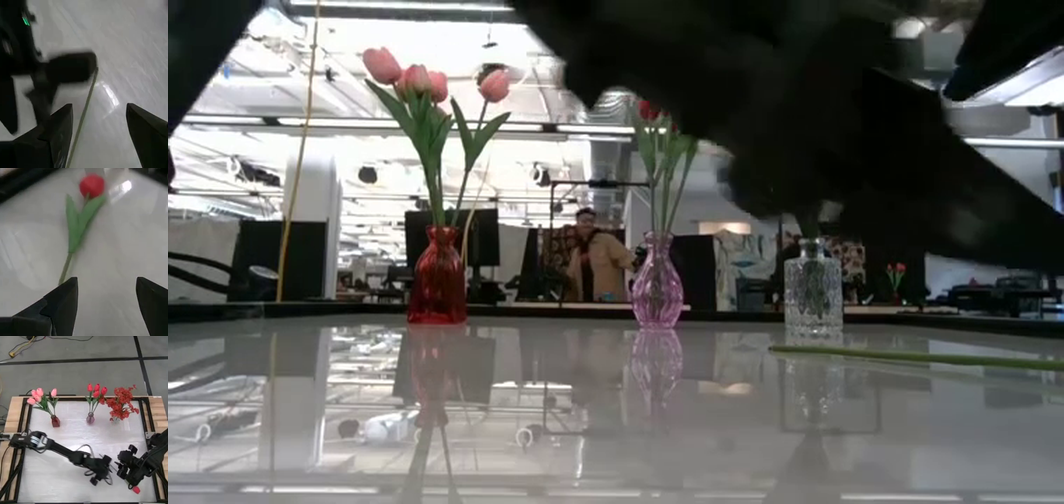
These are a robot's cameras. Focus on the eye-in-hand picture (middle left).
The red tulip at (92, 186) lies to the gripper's left.
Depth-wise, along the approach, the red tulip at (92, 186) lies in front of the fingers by 6.2in.
